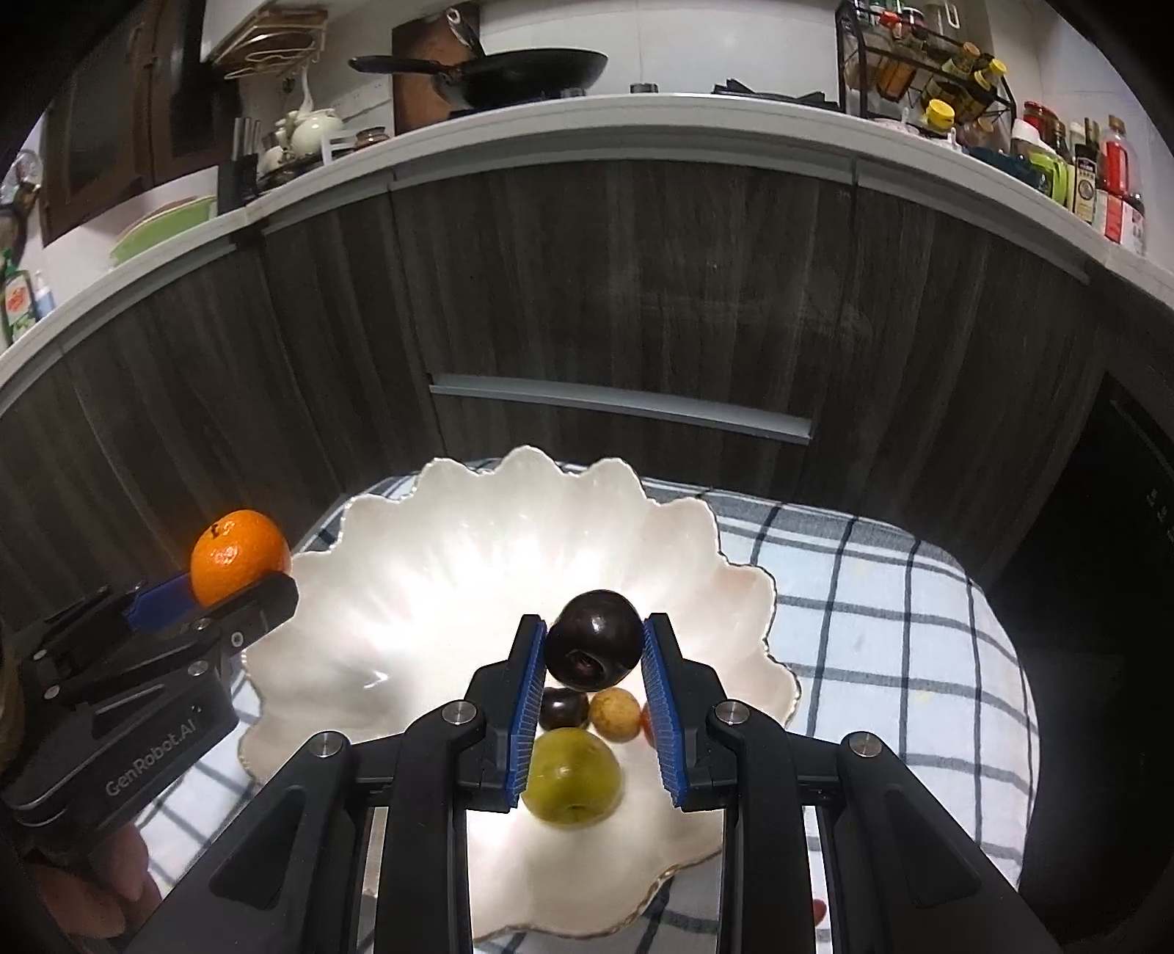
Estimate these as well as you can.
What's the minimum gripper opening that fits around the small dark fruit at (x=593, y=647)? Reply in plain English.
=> About 23 mm, judging by the image.
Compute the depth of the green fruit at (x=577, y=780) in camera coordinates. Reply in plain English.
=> 165 mm, roughly.
